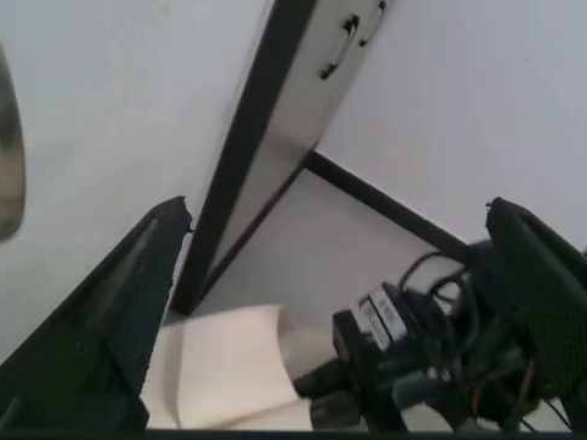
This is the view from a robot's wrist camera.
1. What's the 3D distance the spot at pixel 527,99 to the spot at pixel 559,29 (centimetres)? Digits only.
13.3
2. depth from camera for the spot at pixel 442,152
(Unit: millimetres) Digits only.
916
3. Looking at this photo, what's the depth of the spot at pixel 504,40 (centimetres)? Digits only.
76.6
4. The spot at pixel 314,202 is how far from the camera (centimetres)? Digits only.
104.3
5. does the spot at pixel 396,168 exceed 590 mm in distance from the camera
Yes.
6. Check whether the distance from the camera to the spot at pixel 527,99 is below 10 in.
No.
